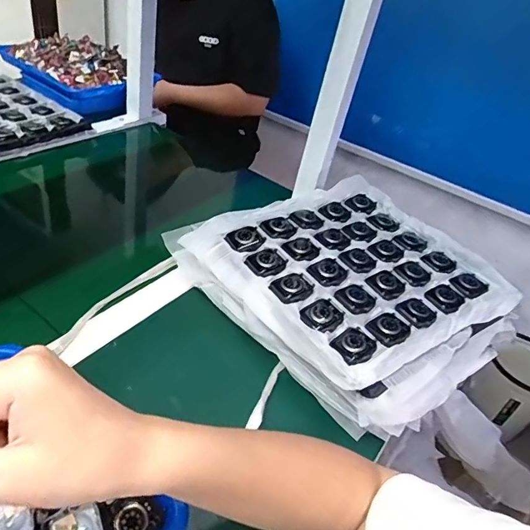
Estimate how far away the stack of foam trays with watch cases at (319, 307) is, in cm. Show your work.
Edges: (202, 222), (416, 429)
True size ≈ 37.3 cm
Apparent size = √((416 − 202)² + (429 − 222)²) = 298 px
Focal length ≈ 460 px
Distance from the camera = focal length × true size ÷ apparent size = 460 × 37.3 ÷ 298 = 57.6 cm
